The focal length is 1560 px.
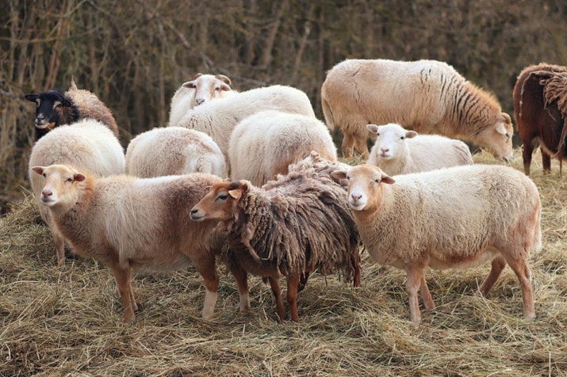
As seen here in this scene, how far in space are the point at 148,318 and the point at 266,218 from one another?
4.47ft

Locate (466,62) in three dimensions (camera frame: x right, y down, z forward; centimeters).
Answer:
(389, -269, 3318)

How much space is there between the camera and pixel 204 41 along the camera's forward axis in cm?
3123

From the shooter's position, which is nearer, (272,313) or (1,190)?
(272,313)

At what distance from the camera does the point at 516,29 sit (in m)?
33.0

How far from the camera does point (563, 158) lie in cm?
1702

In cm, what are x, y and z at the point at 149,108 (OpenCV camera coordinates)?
(-272, -162, 3173)

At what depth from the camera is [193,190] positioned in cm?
1168

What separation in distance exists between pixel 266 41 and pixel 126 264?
22.1 meters

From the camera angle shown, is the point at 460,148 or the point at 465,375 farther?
the point at 460,148

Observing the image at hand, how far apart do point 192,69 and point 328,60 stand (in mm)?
4575

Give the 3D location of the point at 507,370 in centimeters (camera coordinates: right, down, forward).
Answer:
(141, 115, 985)

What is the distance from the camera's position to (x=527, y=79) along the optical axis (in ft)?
57.1

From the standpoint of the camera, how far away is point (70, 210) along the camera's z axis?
461 inches

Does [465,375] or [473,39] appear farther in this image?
[473,39]

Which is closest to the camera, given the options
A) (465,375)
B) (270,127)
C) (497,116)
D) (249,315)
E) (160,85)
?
(465,375)

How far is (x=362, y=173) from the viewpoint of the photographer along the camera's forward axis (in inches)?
433

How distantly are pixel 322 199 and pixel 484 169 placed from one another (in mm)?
1266

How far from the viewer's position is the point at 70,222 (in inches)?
462

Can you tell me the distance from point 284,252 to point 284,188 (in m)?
1.01

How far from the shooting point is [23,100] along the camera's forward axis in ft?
80.2

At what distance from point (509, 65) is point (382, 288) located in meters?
21.3

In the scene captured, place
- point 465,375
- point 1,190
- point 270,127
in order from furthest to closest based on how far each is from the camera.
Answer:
point 1,190 > point 270,127 > point 465,375
